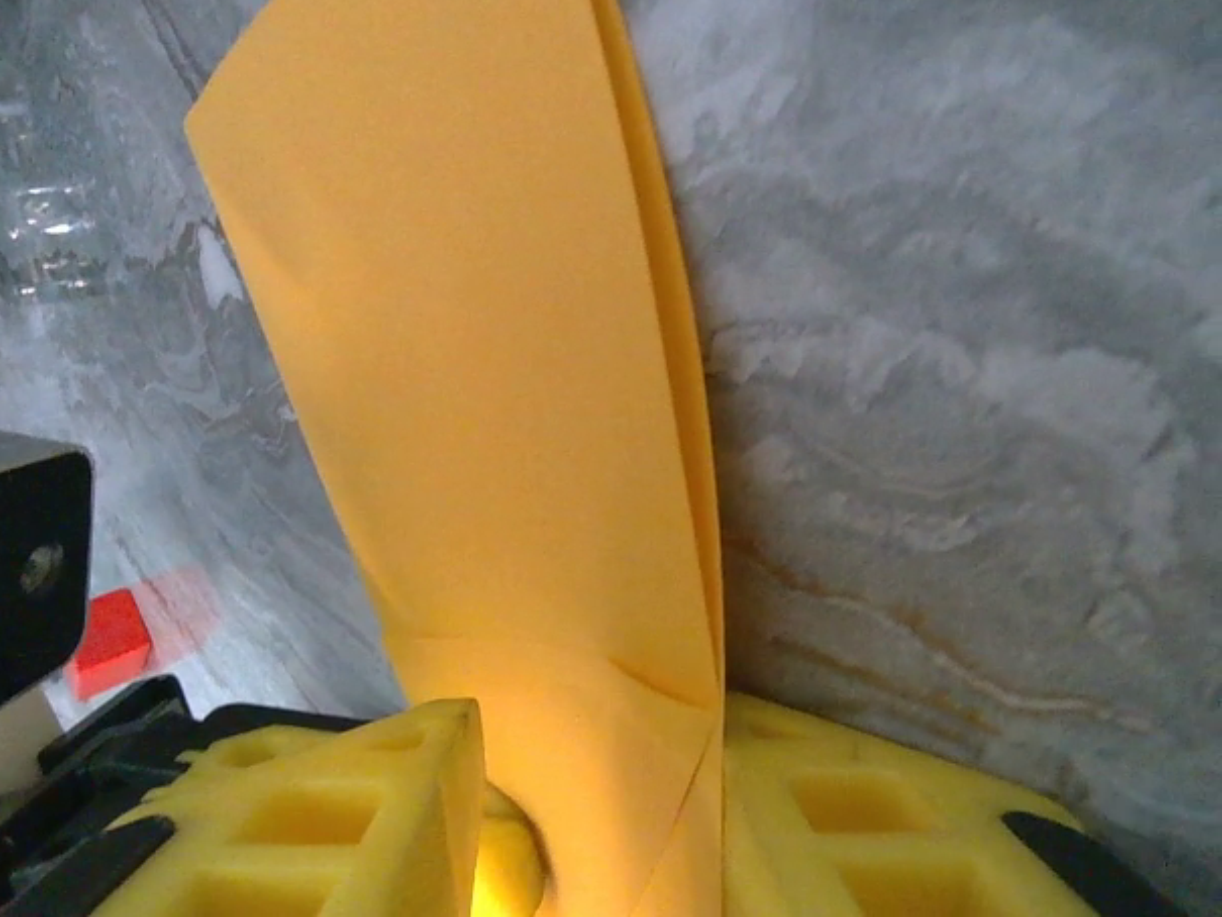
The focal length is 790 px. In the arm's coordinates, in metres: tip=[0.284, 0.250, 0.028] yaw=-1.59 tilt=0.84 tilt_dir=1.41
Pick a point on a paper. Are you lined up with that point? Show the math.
Paper: at (495, 354)
Going straight down, the gripper lands at: (650, 691)
Offset right in the picture ≈ -0.026 m
Offset up in the picture ≈ 0.041 m
Picture right, in the arm's axes = (cos(yaw), sin(yaw)) = (cos(-1.59), sin(-1.59)) = (-0.019, -1.000)
Picture up, in the arm's axes = (-sin(yaw), cos(yaw)) = (1.000, -0.019)
Move = offset right × picture right + offset up × picture up = -0.026 × (-0.019, -1.000) + 0.041 × (1.000, -0.019) = (0.041, 0.025) m
New position = tip + move = (0.284, 0.250) + (0.041, 0.025) = (0.325, 0.275) m
Length of the move = √(0.041² + 0.025²) = 0.048 m
Lined up (within 0.02 m)? 0.048 ≥ 0.02, so no
